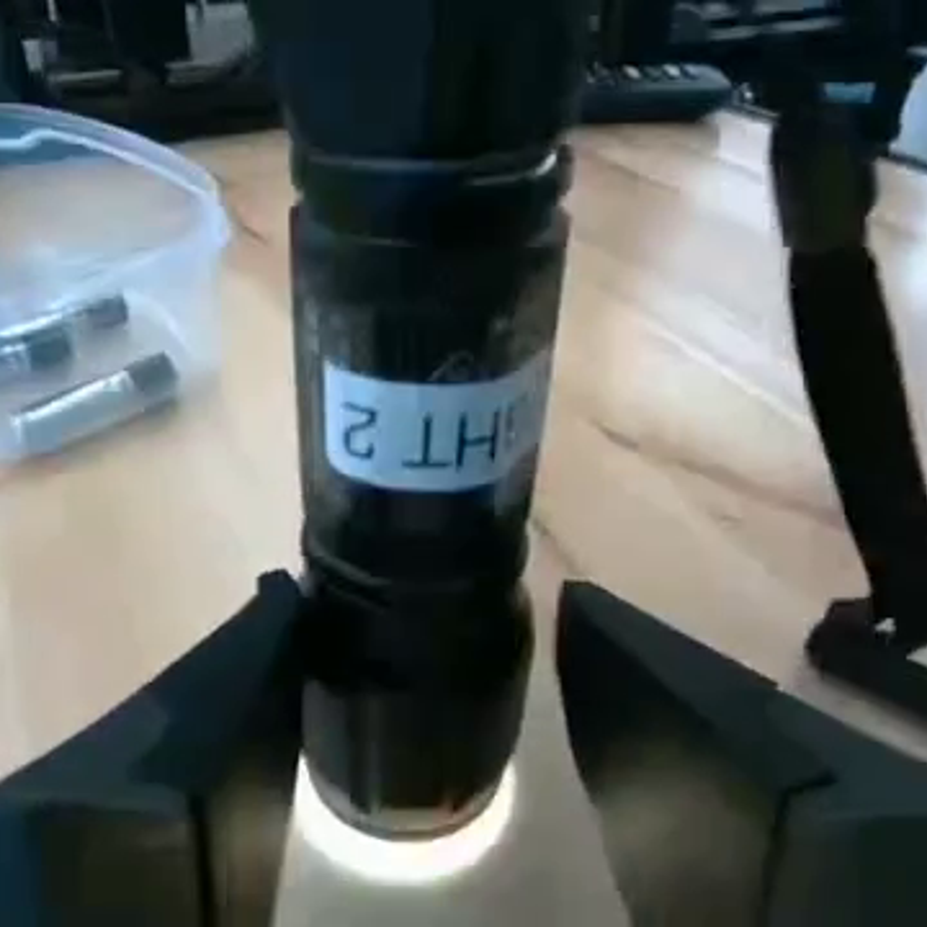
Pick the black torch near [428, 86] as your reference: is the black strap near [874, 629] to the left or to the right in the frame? right
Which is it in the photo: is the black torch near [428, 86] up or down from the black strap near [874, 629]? up
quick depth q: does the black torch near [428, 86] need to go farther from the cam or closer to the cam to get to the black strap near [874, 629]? farther
